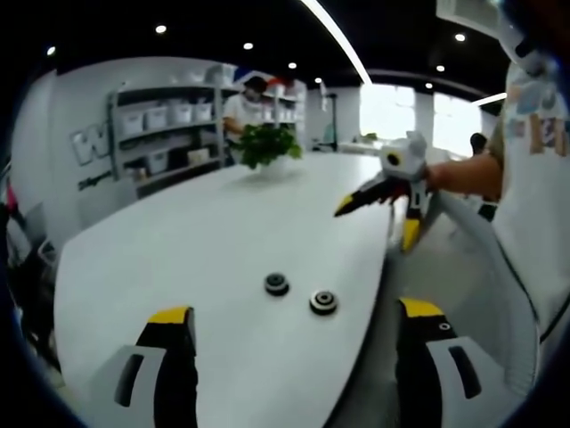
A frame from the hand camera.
Please determine how far apart the point at (179,144) and the point at (133,159) are. Report lengths in centimetres. Return JSON.
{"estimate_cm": 77.3}

distance from camera to the point at (179,144) (centimetres)? Return JSON.
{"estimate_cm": 233.3}

Please report the distance between the lens and the point at (173,238). Report lengths in centimetres. Return JSON.
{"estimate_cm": 47.9}

Quick one: depth of the point at (309,159) (centimetres)? Return JSON.
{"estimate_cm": 155.6}

